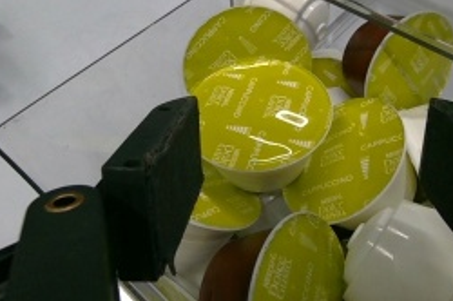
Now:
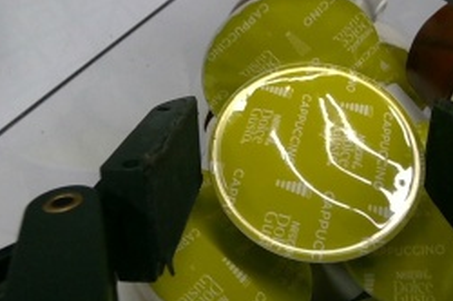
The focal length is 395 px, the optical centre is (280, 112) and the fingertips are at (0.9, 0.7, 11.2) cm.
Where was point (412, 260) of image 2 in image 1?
[331, 189]
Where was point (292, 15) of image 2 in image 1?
[242, 24]
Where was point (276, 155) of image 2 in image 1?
[228, 111]
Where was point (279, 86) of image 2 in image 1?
[235, 72]
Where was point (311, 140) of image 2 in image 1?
[253, 103]
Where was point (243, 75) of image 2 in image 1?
[211, 68]
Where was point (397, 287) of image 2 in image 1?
[321, 210]
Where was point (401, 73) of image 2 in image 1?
[344, 81]
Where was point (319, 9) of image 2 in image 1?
[260, 20]
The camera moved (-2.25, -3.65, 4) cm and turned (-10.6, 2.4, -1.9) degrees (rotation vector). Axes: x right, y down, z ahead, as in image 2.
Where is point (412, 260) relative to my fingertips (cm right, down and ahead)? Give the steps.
In image 1: (331, 189)
Lens distortion: small
Without the rotation = (331, 189) rotated by (10.6, -2.4, 1.9) degrees = (312, 116)
Shift in y = 116 - 260 = -144 px
Pixels from centre = 116 - 112 = 4 px
Depth = (focal length * move down - pixels from centre * move ahead) / shift = (395 * (-3.65) - 4 * 4) / (-144) = (-1441.75 - 16) / (-144) = -1457.75 / (-144) = 10.1 cm
Right of the camera = (x - centre x) * depth / focal length = (412 - 280) * 10.1 / 395 = 3.4 cm
Down from the camera = (y - centre y) * depth / focal length = (260 - 112) * 10.1 / 395 = 3.8 cm
Offset = (right, down, depth) - fingertips = (3.4, 3.8, 10.1) - (0.9, 0.7, 11.2) = (2.5, 3.1, -1.1) cm
Is that point where the fingertips would close? no
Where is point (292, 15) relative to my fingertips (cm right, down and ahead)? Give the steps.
In image 1: (242, 24)
Lens distortion: small
Without the rotation = (242, 24) rotated by (10.6, -2.4, 1.9) degrees = (227, -59)
Shift in y = -59 - 15 = -74 px
Pixels from centre = -59 - 112 = -171 px
Depth = (focal length * move down - pixels from centre * move ahead) / shift = (395 * (-3.65) - (-171) * 4) / (-74) = (-1441.75 - (-684)) / (-74) = -757.75 / (-74) = 10.2 cm
Right of the camera = (x - centre x) * depth / focal length = (292 - 280) * 10.2 / 395 = 0.3 cm
Down from the camera = (y - centre y) * depth / focal length = (15 - 112) * 10.2 / 395 = -2.5 cm
Offset = (right, down, depth) - fingertips = (0.3, -2.5, 10.2) - (0.9, 0.7, 11.2) = (-0.6, -3.2, -1.0) cm
Is that point where the fingertips would close? no
